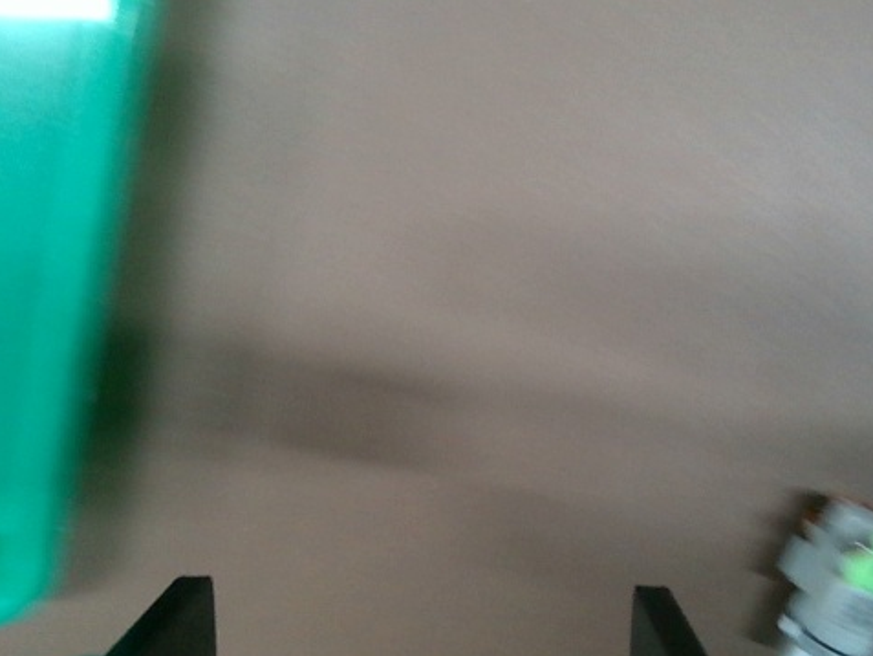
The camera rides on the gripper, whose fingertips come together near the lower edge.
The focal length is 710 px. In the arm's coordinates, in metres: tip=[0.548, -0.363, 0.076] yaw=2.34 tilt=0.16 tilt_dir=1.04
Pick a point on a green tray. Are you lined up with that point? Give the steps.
Green tray: pixel (17, 11)
Where the gripper would land: (427, 484)
Gap right in the picture ≈ -0.109 m
Gap up in the picture ≈ 0.147 m
Picture right, in the arm's axes = (cos(yaw), sin(yaw)) = (cos(2.34), sin(2.34)) = (-0.696, 0.718)
Picture up, in the arm's axes = (-sin(yaw), cos(yaw)) = (-0.718, -0.696)
Move = gap right × picture right + gap up × picture up = -0.109 × (-0.696, 0.718) + 0.147 × (-0.718, -0.696) = (-0.030, -0.181) m
Target = tip + move = (0.548, -0.363) + (-0.030, -0.181) = (0.518, -0.544) m
Length of the move = √((-0.030)² + (-0.181)²) = 0.183 m
Lined up (within 0.02 m)? 0.183 ≥ 0.02, so no
